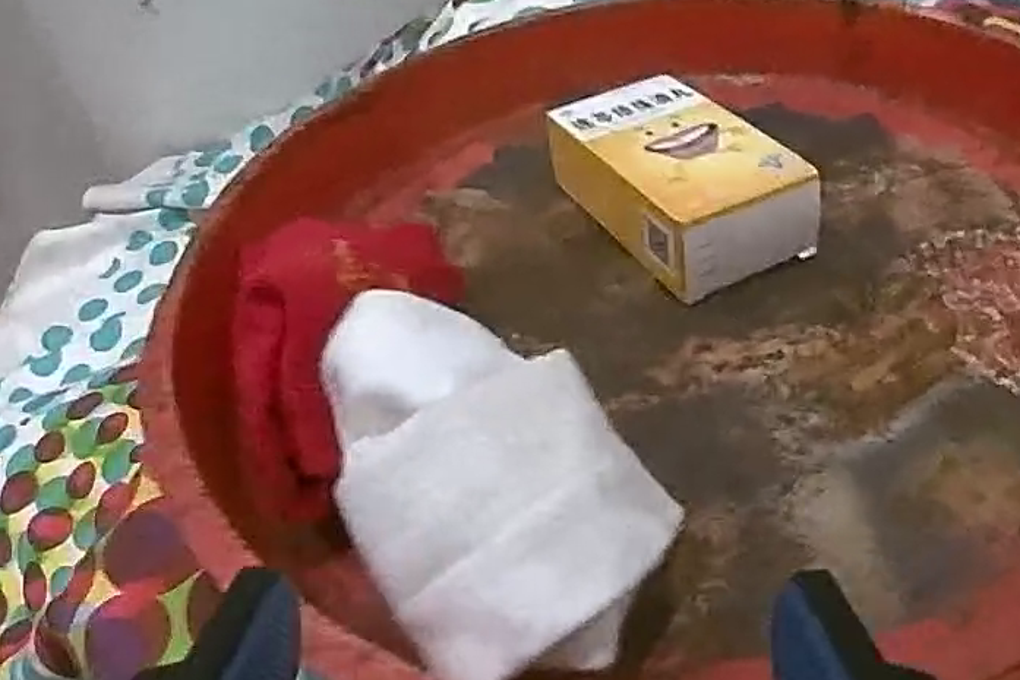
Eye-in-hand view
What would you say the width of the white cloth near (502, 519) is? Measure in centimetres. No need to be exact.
Around 5 centimetres, I'd say.
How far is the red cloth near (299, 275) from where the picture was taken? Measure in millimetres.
181 millimetres, roughly.
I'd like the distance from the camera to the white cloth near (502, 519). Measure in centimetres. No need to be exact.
That's 14 centimetres.
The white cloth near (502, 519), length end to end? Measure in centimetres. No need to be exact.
Approximately 8 centimetres.
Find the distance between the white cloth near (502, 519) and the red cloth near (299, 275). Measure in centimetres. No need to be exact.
Around 7 centimetres, point to point.
